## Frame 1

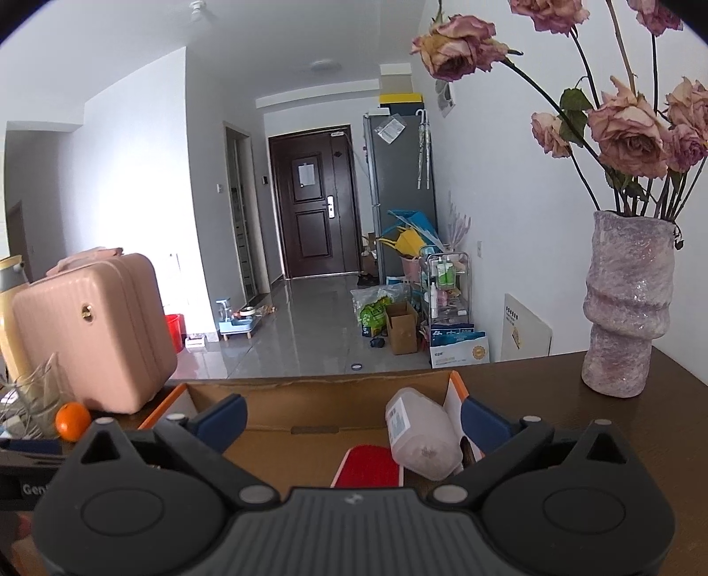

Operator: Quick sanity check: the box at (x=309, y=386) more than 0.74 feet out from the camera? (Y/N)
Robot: Y.
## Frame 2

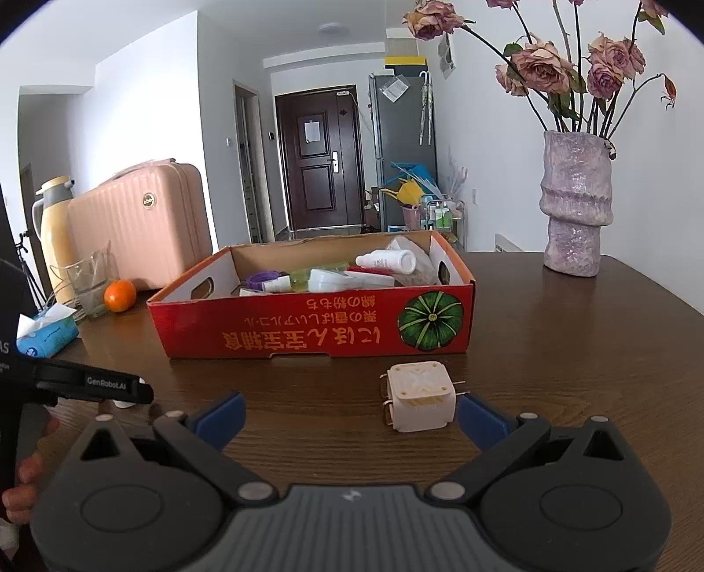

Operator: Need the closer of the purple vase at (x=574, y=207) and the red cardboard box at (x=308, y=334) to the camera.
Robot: The red cardboard box.
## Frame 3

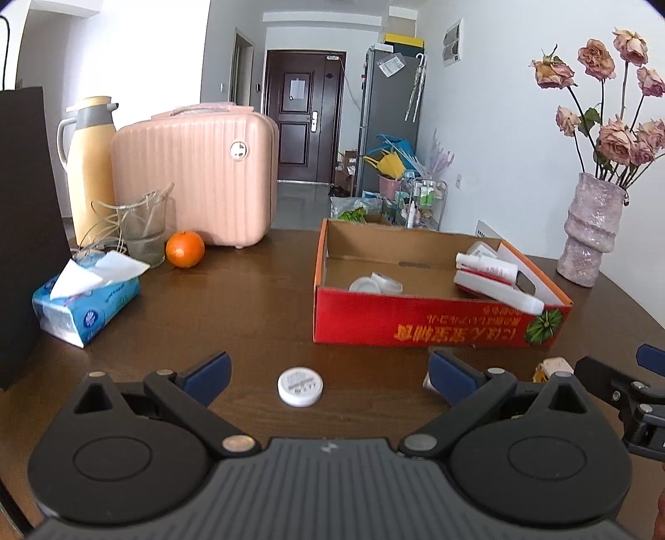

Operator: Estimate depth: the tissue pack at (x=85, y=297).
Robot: ~0.9 feet.
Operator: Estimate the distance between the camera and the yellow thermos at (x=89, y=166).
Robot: ~1.4 feet.
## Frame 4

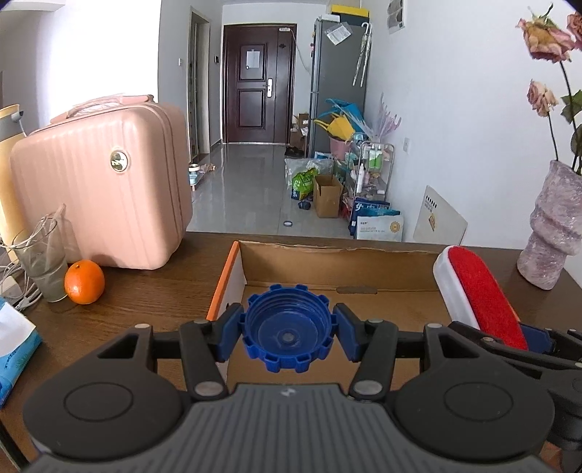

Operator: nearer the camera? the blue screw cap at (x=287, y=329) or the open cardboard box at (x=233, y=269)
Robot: The blue screw cap.
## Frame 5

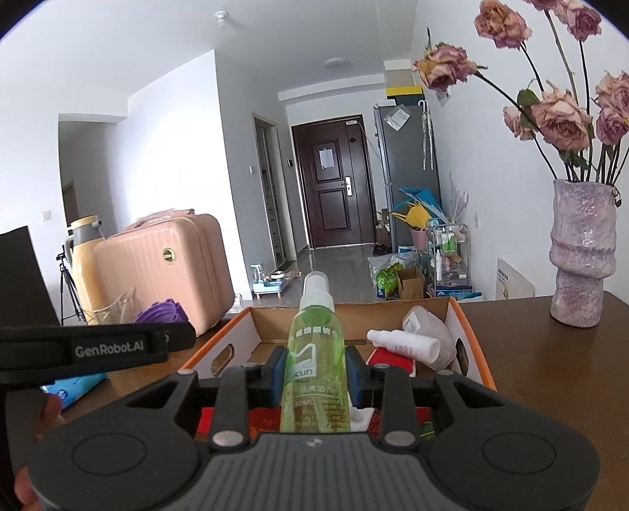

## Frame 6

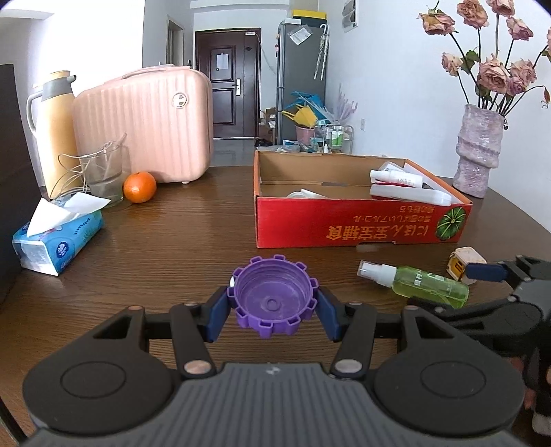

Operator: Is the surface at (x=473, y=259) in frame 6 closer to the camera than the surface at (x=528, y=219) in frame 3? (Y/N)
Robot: Y.
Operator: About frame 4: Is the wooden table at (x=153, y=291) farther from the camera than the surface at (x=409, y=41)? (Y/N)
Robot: N.
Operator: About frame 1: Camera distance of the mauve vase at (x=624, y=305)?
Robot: ~1.0 feet.
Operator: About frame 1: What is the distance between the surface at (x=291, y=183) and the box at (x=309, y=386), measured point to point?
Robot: ~14.9 feet.
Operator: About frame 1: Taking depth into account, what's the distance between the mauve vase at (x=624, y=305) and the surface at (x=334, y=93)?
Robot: ~14.6 feet.
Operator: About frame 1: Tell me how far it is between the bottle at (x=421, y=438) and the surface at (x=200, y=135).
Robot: ~10.1 feet.
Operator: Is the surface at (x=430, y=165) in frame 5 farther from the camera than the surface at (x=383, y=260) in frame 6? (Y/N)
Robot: Y.
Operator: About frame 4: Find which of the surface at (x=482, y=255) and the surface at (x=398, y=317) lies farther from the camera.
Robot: The surface at (x=482, y=255).
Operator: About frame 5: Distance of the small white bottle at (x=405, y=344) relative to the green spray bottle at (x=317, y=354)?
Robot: ~0.7 feet.
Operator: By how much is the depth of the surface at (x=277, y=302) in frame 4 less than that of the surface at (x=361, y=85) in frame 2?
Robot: 11.8 feet.
